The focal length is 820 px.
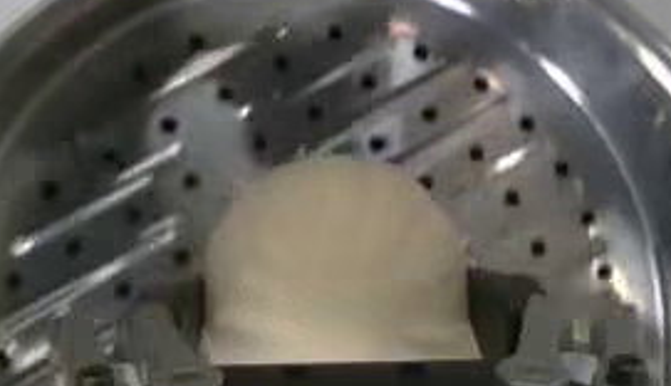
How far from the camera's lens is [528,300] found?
0.207 metres

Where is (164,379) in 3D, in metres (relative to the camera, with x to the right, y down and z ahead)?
(-0.032, 0.034, 0.155)

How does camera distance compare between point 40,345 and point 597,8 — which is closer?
point 597,8

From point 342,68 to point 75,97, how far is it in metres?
0.103

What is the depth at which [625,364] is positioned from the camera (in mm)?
164

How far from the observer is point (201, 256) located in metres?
0.313

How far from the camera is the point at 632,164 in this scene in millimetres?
313

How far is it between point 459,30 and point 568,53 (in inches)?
1.70

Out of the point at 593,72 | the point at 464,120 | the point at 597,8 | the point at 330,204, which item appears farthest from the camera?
the point at 464,120

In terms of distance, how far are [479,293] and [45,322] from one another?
16.7 centimetres

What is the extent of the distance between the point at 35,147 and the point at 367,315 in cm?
15.1

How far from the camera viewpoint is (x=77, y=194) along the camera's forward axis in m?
0.308

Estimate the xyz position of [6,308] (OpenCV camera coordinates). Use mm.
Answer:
(-122, 42, 304)

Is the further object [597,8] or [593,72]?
[593,72]

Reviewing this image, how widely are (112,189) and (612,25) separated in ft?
0.621

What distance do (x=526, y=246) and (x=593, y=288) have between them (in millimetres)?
32

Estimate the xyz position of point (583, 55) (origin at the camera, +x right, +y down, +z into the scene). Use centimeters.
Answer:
(8.9, -4.9, 29.0)

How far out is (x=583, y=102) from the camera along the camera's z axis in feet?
1.033

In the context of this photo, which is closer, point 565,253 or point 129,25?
point 129,25

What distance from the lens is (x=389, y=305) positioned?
22.6 cm

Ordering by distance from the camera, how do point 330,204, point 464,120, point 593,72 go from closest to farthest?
1. point 330,204
2. point 593,72
3. point 464,120

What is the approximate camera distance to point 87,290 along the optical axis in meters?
0.309

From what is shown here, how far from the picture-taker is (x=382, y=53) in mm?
324
